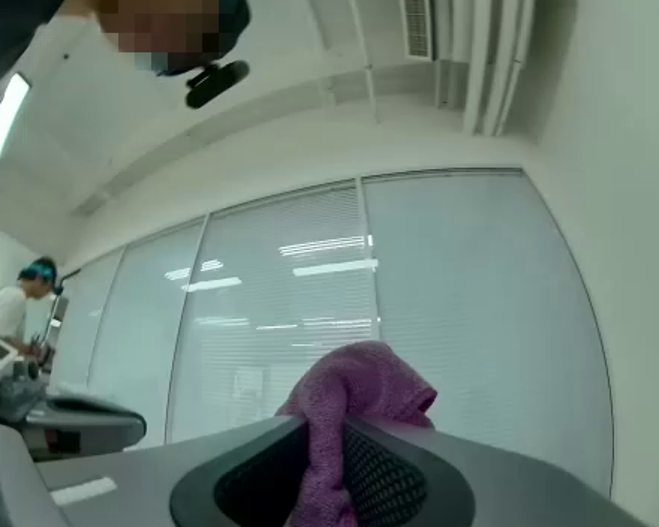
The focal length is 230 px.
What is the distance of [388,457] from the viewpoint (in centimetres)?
5.9

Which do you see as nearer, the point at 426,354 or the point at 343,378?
the point at 343,378

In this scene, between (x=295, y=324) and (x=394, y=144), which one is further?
(x=394, y=144)

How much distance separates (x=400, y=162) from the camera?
128.9cm

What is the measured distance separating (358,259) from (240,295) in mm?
655

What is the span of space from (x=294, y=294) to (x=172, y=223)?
4.464 ft

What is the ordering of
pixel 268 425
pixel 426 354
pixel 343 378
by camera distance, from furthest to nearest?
pixel 426 354 > pixel 343 378 > pixel 268 425

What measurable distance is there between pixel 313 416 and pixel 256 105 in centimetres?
239.8

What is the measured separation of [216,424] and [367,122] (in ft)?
6.93

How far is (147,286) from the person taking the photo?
4.825 feet

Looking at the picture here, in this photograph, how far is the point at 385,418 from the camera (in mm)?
91

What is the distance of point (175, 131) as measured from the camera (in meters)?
1.85

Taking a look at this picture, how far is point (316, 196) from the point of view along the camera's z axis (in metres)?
1.36

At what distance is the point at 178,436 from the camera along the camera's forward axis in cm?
85.2

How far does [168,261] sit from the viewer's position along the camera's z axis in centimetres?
152.3

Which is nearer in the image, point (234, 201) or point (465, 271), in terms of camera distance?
point (465, 271)

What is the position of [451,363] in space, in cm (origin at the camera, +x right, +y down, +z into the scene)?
(47.2, 36.3, 74.7)

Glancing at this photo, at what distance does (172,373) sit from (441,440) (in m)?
1.47

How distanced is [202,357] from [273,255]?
681 mm

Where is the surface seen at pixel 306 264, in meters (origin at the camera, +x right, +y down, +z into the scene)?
(-0.117, 0.002, 1.146)

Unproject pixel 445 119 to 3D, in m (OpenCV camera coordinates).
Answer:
(0.792, -1.034, 1.412)

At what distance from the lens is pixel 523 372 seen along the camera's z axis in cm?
64.1

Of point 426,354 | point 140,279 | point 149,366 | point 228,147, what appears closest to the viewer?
point 426,354
